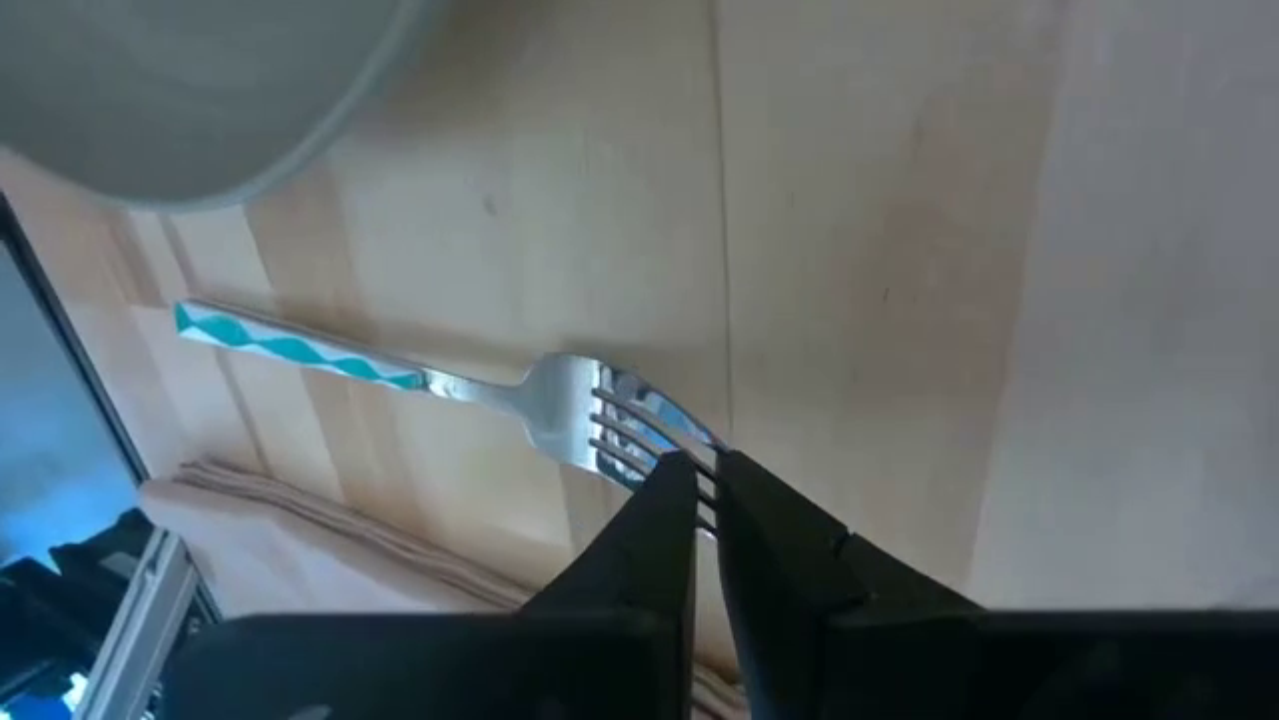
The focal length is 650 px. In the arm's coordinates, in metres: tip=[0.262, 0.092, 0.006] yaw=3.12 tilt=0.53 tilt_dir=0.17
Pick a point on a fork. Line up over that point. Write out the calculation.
Fork: at (596, 417)
Spot straight below the gripper: (745, 424)
Gap right in the image ≈ -0.031 m
Gap up in the image ≈ -0.005 m
Image right, in the arm's axes = (cos(yaw), sin(yaw)) = (cos(3.12), sin(3.12)) = (-1.000, 0.022)
Image up, in the arm's axes = (-sin(yaw), cos(yaw)) = (-0.022, -1.000)
Move = gap right × image right + gap up × image up = -0.031 × (-1.000, 0.022) + (-0.005) × (-0.022, -1.000) = (0.031, 0.004) m
Target = tip + move = (0.262, 0.092) + (0.031, 0.004) = (0.293, 0.096) m
Length of the move = √(0.031² + 0.004²) = 0.031 m
Lined up before the move (within 0.02 m)? 0.031 ≥ 0.02, so no
